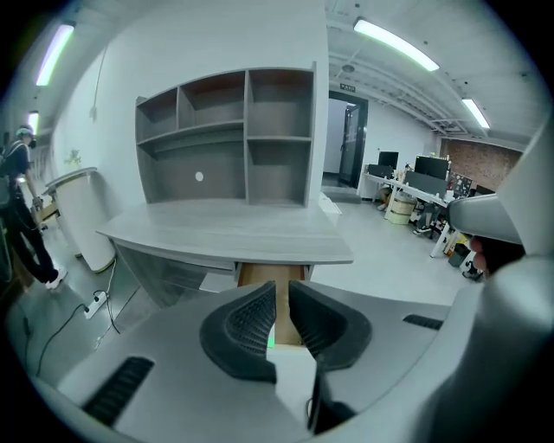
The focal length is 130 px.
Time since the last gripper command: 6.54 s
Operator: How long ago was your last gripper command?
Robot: Your last gripper command was 6.54 s ago.
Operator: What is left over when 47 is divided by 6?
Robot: The remainder is 5, since 6 times 7 is 42.
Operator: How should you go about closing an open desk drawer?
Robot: Push the middle of its front gently and straight inward until it stops, keeping the gripper clear of the edges.
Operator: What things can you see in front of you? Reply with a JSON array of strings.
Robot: ["desk with shelves", "gripper fingers", "ceiling lights", "person", "monitors", "power strip", "doorway", "brick wall"]
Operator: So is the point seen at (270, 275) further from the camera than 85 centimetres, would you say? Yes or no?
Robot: No.
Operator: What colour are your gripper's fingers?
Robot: Black
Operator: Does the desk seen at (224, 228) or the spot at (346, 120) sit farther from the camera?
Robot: The spot at (346, 120).
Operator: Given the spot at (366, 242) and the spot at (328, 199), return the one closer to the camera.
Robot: The spot at (328, 199).
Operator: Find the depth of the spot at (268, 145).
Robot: About 55.9 centimetres.
